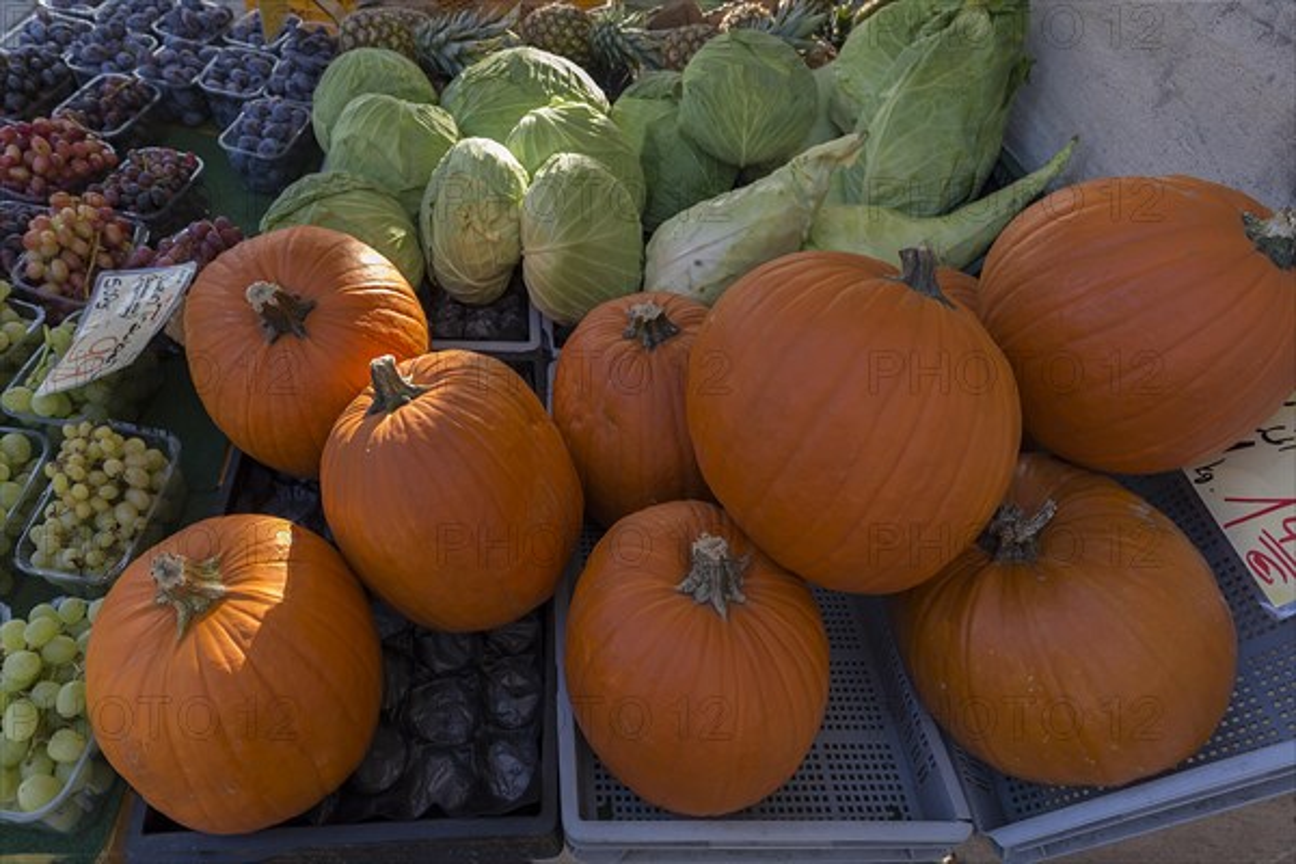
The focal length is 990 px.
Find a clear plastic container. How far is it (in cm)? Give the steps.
Position in the image: (137, 545)
Opposite edges: (42, 577), (178, 461)
Apparent size = sqrt((178 - 42)**2 + (577 - 461)**2) = 179 px
Physical size ~ 17.4 cm
Depth = focal length * physical size / apparent size = 990 * 17.4 / 179 = 96.2 cm
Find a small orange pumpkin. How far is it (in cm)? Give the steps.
Position in the image: (234, 675)
Opposite edges: (201, 830), (268, 517)
Apparent size = sqrt((268 - 201)**2 + (830 - 517)**2) = 320 px
Physical size ~ 23.3 cm
Depth = focal length * physical size / apparent size = 990 * 23.3 / 320 = 72.1 cm
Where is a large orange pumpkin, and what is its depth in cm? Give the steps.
Position in the image: (852, 420)
Opposite edges: (752, 273), (951, 558)
Apparent size = sqrt((951 - 752)**2 + (558 - 273)**2) = 348 px
Physical size ~ 24.9 cm
Depth = focal length * physical size / apparent size = 990 * 24.9 / 348 = 70.8 cm
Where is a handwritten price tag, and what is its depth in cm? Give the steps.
Position in the image: (1258, 504)
Opposite edges: (1251, 435), (1275, 614)
Apparent size = sqrt((1275 - 1251)**2 + (614 - 435)**2) = 181 px
Physical size ~ 14.6 cm
Depth = focal length * physical size / apparent size = 990 * 14.6 / 181 = 79.9 cm
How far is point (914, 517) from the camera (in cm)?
70.9
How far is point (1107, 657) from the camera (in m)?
0.729
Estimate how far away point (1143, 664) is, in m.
0.723
